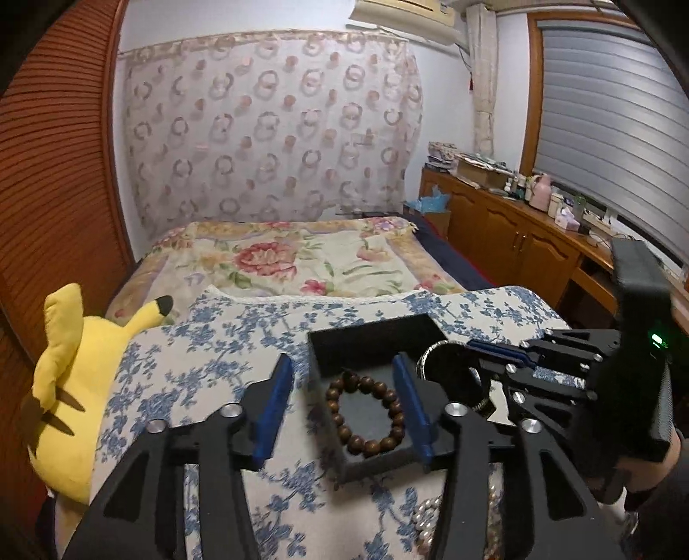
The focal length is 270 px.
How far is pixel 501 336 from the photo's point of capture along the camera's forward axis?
0.325 m

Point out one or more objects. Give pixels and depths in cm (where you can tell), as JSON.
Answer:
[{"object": "black box", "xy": [375, 340], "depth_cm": 26.0}, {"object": "wooden bead bracelet", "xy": [365, 415]}]

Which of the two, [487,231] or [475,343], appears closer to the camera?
[475,343]

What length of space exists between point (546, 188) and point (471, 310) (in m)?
1.502

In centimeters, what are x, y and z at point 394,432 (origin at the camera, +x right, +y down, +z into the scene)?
(4.4, 12.0, 20.4)

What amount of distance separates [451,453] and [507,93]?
2396 mm

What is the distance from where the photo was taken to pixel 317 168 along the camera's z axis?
1844 mm

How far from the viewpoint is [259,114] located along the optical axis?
149.0 cm

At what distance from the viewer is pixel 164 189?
1541 millimetres

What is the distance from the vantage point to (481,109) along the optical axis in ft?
5.017

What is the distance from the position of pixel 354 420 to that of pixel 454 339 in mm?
176

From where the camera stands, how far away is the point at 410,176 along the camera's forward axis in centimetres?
207.8

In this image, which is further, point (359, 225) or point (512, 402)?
point (359, 225)

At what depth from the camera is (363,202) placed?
208.5 cm

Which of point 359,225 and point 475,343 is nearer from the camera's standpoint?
point 475,343

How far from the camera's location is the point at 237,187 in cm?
174.2

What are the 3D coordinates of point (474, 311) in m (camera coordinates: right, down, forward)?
(0.198, 0.027, 0.370)

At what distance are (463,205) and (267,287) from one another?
4.904 ft
